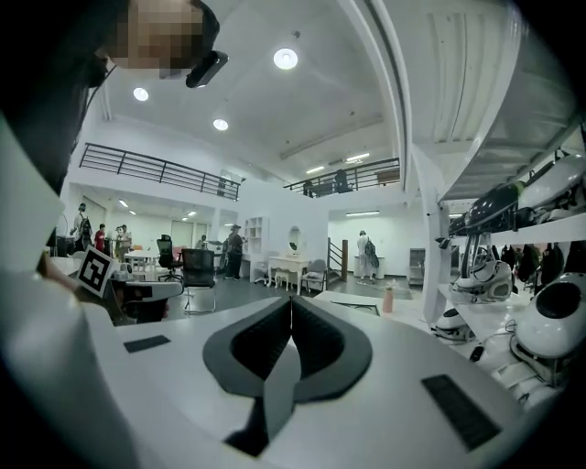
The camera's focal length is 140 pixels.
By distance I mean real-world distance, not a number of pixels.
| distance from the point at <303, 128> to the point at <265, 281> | 5.83 metres. |
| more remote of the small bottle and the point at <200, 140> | The point at <200, 140>. |
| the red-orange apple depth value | Not found. |
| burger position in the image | Not visible. |
